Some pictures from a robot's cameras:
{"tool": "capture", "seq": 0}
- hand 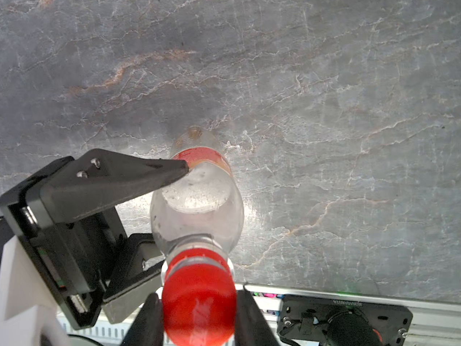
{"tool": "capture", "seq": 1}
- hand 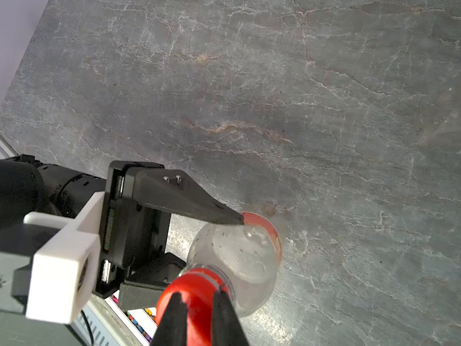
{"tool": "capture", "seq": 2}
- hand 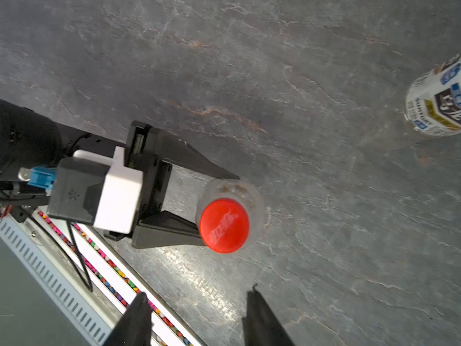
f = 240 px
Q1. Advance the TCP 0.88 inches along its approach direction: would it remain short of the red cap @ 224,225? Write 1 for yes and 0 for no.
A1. 1

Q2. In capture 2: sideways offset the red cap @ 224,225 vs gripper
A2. Right: 0.6 inches

